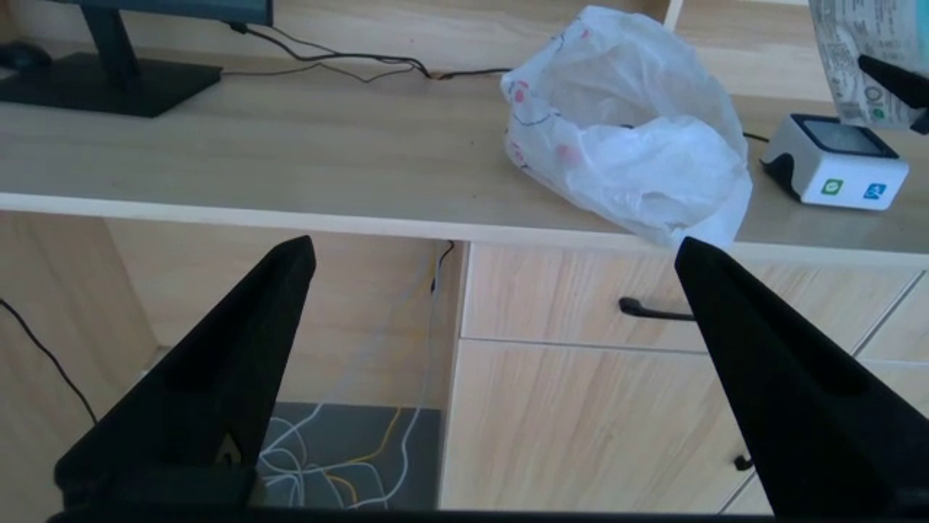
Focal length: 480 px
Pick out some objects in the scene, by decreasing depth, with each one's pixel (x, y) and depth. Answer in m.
- black monitor: [112, 80]; 0.635 m
- white plastic bag: [617, 115]; 0.624 m

